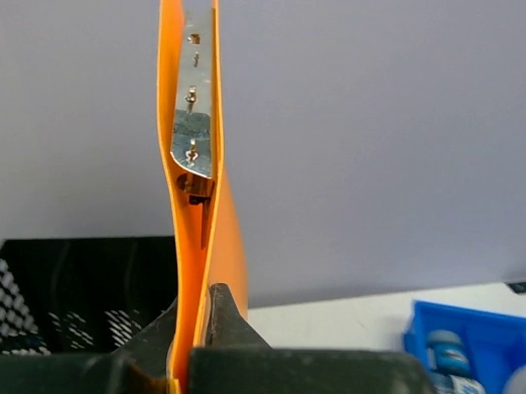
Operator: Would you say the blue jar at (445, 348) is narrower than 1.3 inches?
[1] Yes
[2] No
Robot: 2
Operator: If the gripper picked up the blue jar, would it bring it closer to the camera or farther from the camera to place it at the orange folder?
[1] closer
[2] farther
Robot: 1
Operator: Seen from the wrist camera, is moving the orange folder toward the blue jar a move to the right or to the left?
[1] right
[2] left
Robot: 1
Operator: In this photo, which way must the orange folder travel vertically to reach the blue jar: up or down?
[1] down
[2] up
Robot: 1
